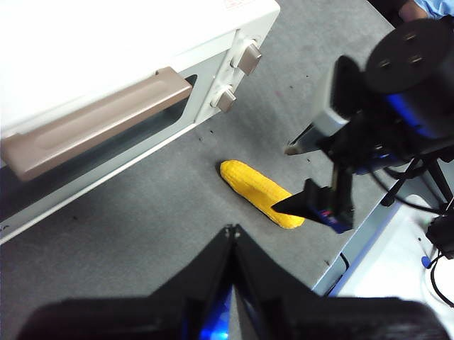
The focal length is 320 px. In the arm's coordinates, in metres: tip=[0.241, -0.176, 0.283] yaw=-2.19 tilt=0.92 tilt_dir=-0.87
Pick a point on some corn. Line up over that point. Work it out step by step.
Corn: at (259, 193)
Where the gripper would land: (155, 317)
Offset right in the picture ≈ 0.115 m
Offset up in the picture ≈ 0.151 m
Picture right, in the arm's axes = (cos(yaw), sin(yaw)) = (cos(-2.19), sin(-2.19)) = (-0.580, -0.814)
Picture up, in the arm's axes = (-sin(yaw), cos(yaw)) = (0.814, -0.580)
Move = offset right × picture right + offset up × picture up = 0.115 × (-0.580, -0.814) + 0.151 × (0.814, -0.580) = (0.056, -0.181) m
Goal = tip + move = (0.241, -0.176) + (0.056, -0.181) = (0.297, -0.357) m
Distance to move = √(0.056² + (-0.181)²) = 0.189 m
Lined up before moving (within 0.02 m)? 0.189 ≥ 0.02, so no
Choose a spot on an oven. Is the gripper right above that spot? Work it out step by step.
Oven: at (107, 64)
Where the gripper would land: (155, 317)
Offset right in the picture ≈ -0.071 m
Offset up in the picture ≈ 0.138 m
Picture right, in the arm's axes = (cos(yaw), sin(yaw)) = (cos(-2.19), sin(-2.19)) = (-0.580, -0.814)
Picture up, in the arm's axes = (-sin(yaw), cos(yaw)) = (0.814, -0.580)
Move = offset right × picture right + offset up × picture up = -0.071 × (-0.580, -0.814) + 0.138 × (0.814, -0.580) = (0.154, -0.022) m
Goal = tip + move = (0.241, -0.176) + (0.154, -0.022) = (0.395, -0.198) m
Distance to move = √(0.154² + (-0.022)²) = 0.156 m
Lined up (within 0.02 m)? 0.156 ≥ 0.02, so no
